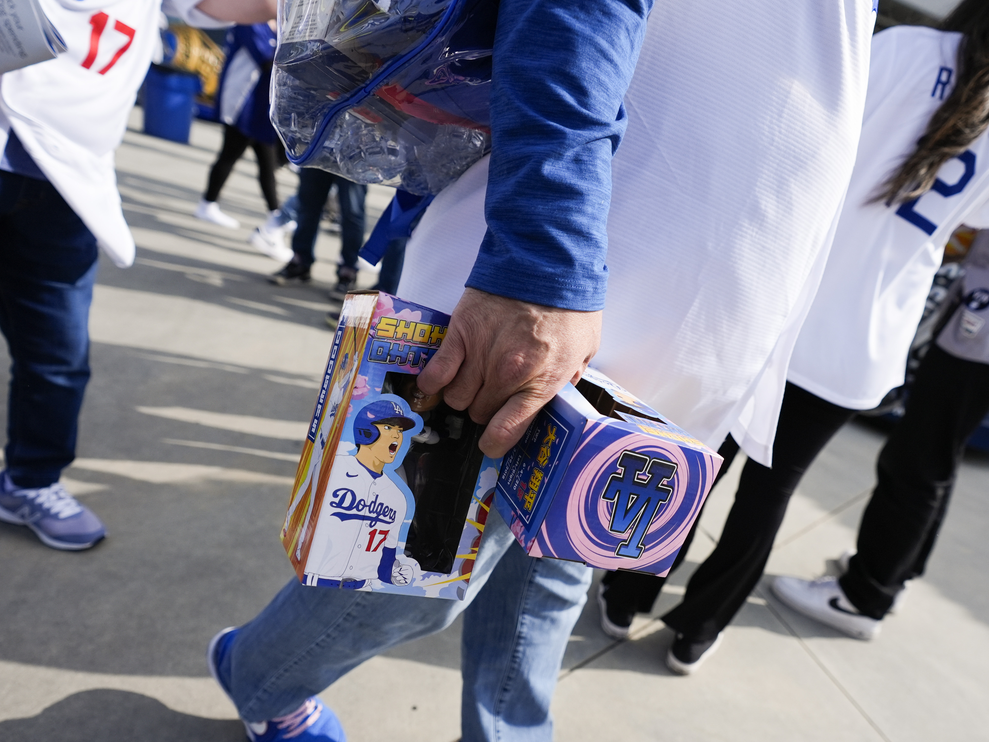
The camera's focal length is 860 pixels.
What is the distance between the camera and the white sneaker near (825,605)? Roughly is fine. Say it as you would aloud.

One hundred eighty-six centimetres

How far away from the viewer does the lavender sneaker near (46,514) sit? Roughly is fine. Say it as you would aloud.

One hundred forty-two centimetres

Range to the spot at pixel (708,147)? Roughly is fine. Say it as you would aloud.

Seventy-nine centimetres

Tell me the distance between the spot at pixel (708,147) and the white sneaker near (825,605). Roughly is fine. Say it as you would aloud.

One hundred thirty-five centimetres

